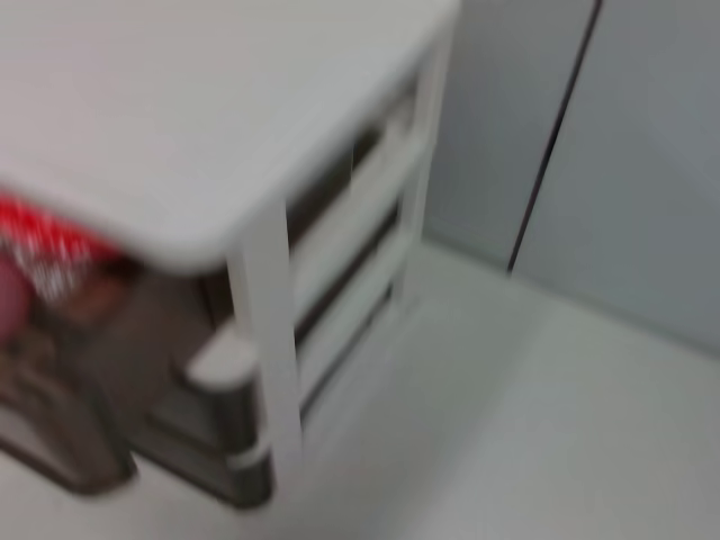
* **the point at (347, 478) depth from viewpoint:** 49 centimetres
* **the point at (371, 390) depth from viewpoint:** 53 centimetres
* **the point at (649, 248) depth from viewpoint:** 56 centimetres
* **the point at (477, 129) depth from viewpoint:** 55 centimetres
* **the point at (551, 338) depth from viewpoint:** 58 centimetres
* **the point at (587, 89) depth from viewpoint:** 48 centimetres
